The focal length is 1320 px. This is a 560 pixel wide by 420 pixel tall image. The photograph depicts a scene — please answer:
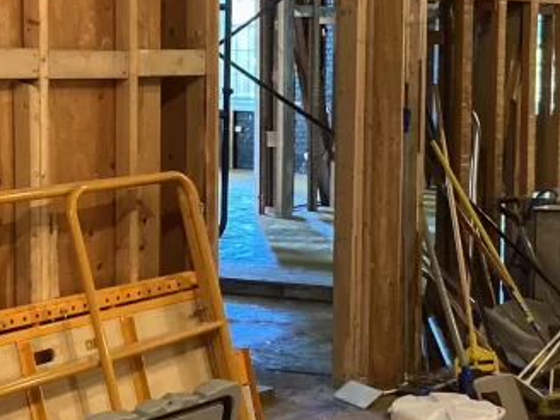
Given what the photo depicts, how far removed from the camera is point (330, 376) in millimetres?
6094

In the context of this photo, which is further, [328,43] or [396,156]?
[328,43]

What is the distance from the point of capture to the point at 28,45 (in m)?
3.96

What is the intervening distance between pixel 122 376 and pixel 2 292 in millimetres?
453

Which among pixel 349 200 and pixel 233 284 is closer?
pixel 349 200

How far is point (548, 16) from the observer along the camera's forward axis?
7065mm

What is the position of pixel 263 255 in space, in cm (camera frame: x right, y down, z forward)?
(-11, 32, 928)

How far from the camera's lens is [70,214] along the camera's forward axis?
375 centimetres

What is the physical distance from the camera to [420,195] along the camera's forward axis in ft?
19.5

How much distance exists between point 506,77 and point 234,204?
5818 millimetres

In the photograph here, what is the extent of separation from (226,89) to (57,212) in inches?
71.4

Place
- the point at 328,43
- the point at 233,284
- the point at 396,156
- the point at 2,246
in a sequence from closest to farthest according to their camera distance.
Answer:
the point at 2,246
the point at 396,156
the point at 233,284
the point at 328,43

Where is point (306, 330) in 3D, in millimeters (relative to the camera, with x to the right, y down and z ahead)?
(144, 656, 7156)

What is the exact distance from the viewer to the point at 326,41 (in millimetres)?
12477

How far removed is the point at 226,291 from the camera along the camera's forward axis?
27.1ft

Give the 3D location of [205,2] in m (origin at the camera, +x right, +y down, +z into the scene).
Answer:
(-0.26, -0.72, 4.56)

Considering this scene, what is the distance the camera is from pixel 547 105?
724cm

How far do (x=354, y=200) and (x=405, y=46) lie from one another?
2.31 ft

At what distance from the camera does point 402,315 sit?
5.91 metres

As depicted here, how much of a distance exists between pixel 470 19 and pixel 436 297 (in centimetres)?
134

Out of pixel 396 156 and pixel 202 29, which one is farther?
pixel 396 156

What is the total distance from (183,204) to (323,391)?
182cm

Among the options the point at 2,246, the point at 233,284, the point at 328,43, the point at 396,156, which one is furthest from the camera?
the point at 328,43
